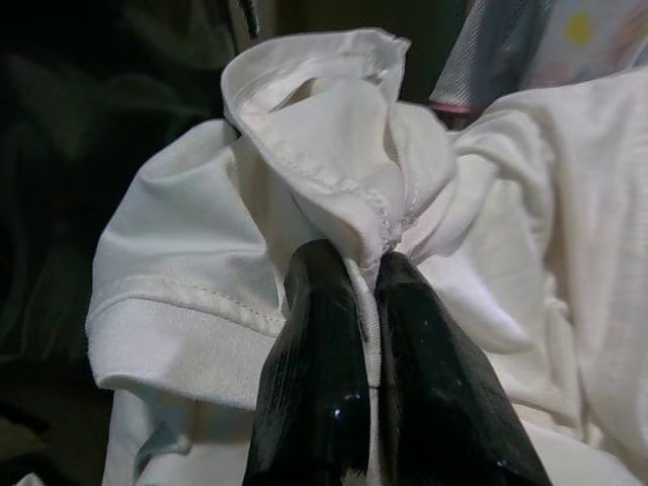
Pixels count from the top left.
Guess how far the white garment at [334, 193] is from the lens. I need it in mm. Number only.

102

Would the spot at [128, 321] be more than 200 mm from the camera in this shot? True or false?

false

The white garment at [334, 193] from the spot at [414, 231], distance (mm)? Number only.

28

what is distance of the spot at [433, 141] to the camera
I need it in mm. Number only.

139

which one is more distant the spot at [414, 231] or the spot at [604, 110]

spot at [604, 110]

